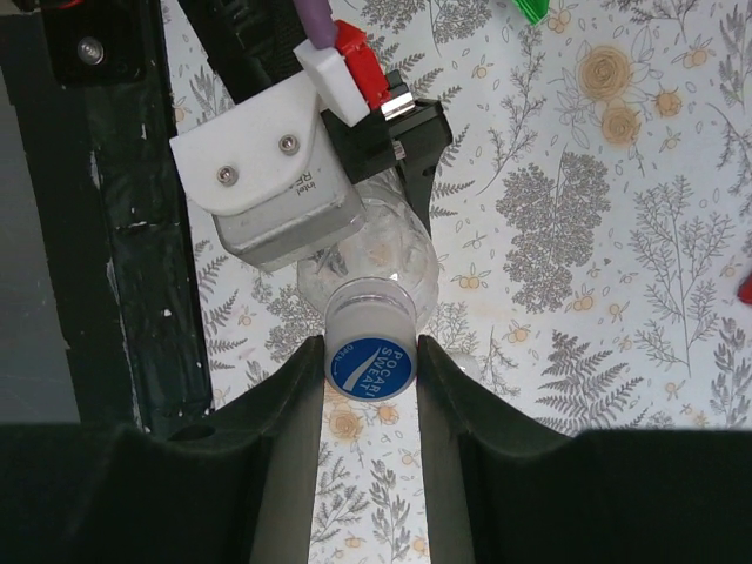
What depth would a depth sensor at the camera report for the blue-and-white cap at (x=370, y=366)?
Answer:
0.139 metres
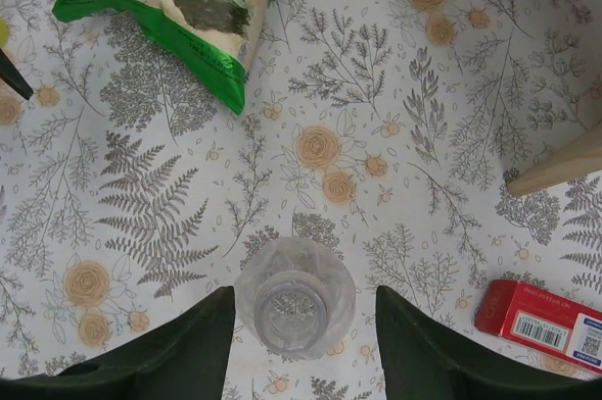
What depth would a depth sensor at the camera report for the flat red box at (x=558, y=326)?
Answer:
0.316 metres
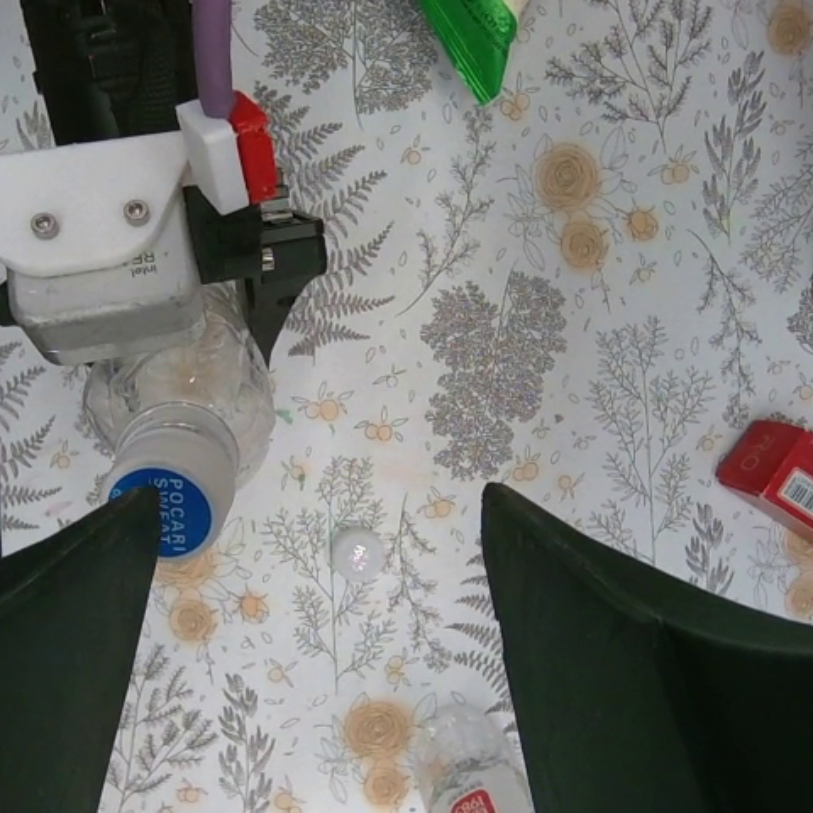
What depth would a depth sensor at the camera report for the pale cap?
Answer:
0.406 metres
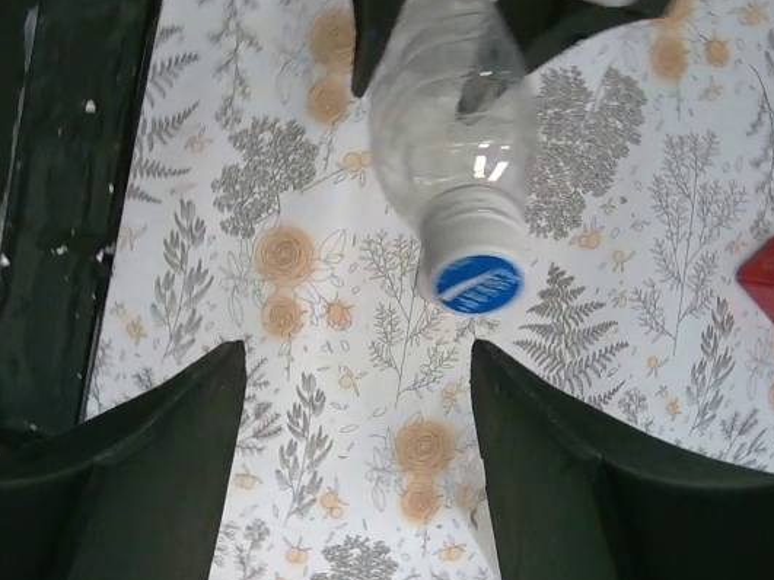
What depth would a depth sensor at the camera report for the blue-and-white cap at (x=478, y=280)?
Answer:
0.158 metres
